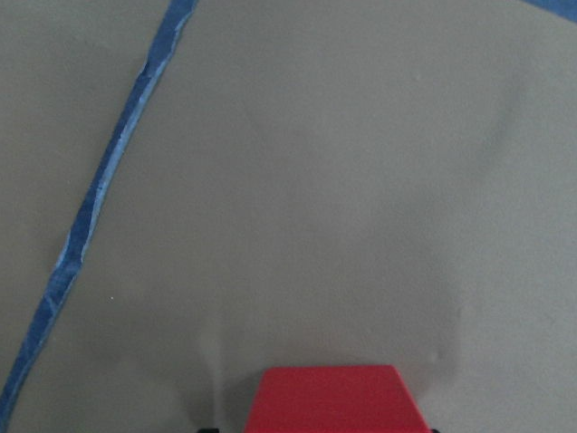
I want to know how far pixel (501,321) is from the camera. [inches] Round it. The depth is 6 inches.
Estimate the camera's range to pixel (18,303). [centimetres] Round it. Its depth is about 17 centimetres.
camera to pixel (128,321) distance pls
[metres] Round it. Pixel (128,321) sits about 0.17 metres away.
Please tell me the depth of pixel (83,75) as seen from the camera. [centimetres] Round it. Looks like 17 centimetres.
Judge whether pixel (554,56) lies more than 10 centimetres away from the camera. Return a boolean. true
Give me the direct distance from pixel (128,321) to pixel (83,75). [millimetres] About 99 millimetres.
